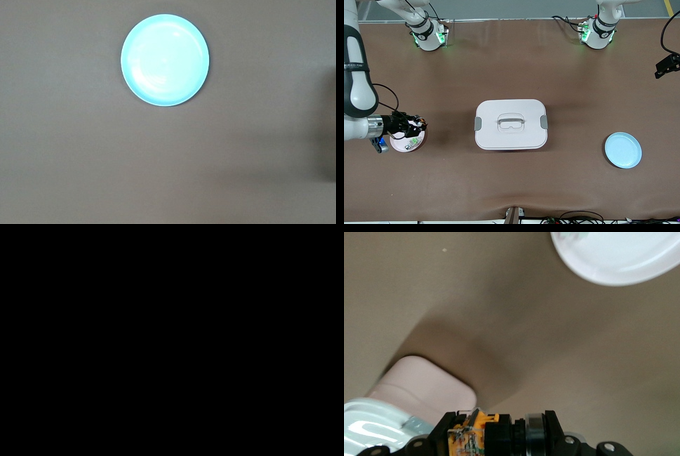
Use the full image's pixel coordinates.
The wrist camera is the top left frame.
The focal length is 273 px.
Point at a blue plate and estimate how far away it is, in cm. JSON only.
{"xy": [165, 60], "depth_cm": 58.1}
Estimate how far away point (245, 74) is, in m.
0.585
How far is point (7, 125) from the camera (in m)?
0.628
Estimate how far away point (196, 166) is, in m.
0.627
